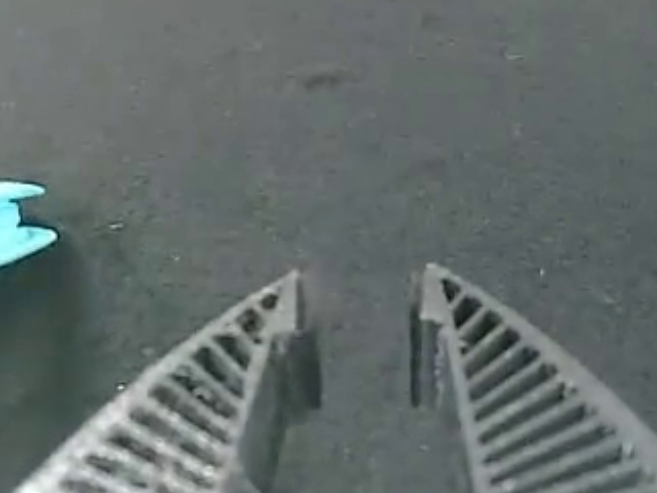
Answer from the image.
(1) Taking depth into account, what's the distance between pixel 410,446 and pixel 420,33? (in cm)
Solution: 17.7 cm.
(2) What depth would a depth sensor at the camera report for pixel 420,33? (in cm)
Solution: 35.6 cm.
(3) Tell me how far it is between pixel 156,344 and pixel 602,354. (in cm)
Solution: 12.6 cm.
